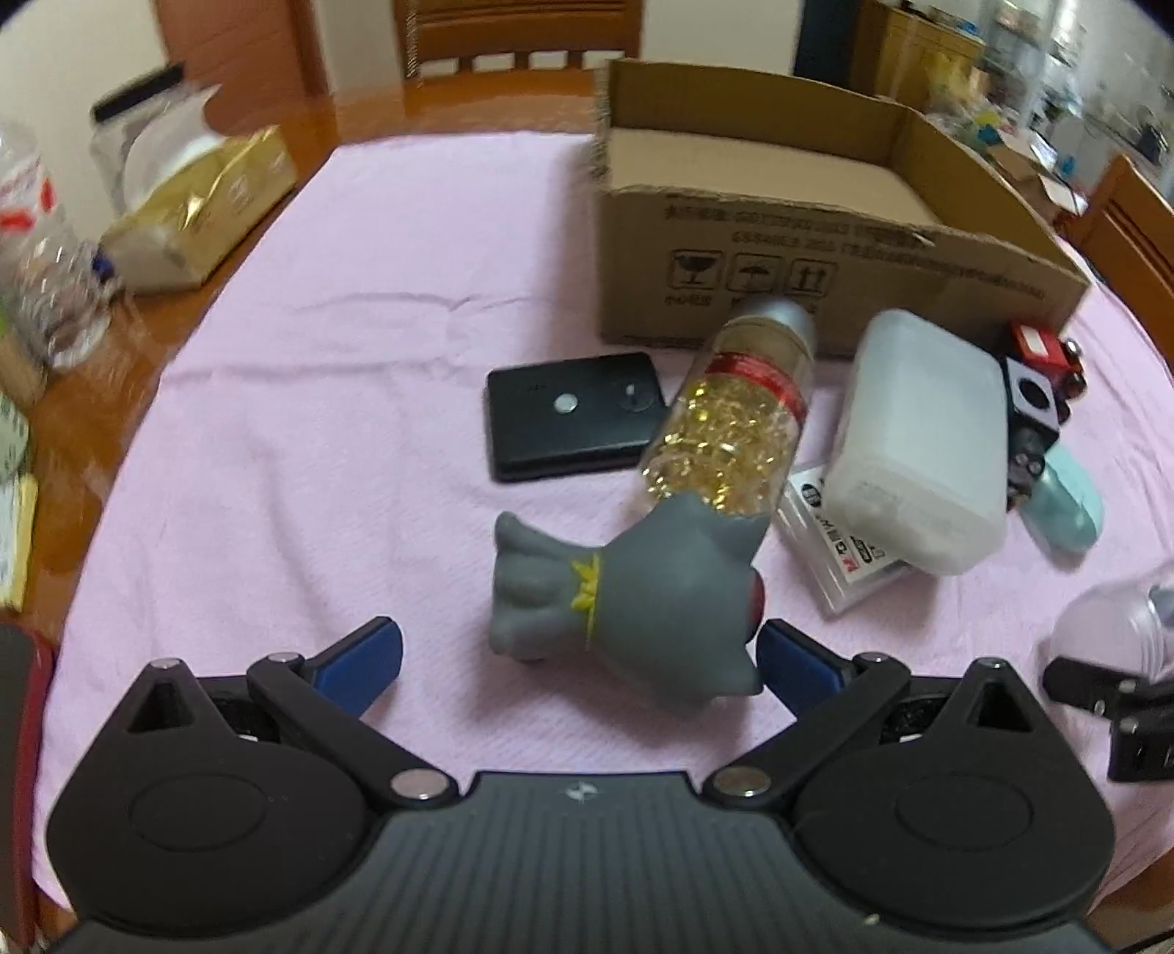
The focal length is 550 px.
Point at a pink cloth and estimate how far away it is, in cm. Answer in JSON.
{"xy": [303, 485], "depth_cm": 19.0}
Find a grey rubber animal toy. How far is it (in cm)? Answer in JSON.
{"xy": [666, 601], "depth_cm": 12.5}
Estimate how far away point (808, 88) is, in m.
0.297
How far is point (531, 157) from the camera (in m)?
0.333
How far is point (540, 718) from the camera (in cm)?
15.0
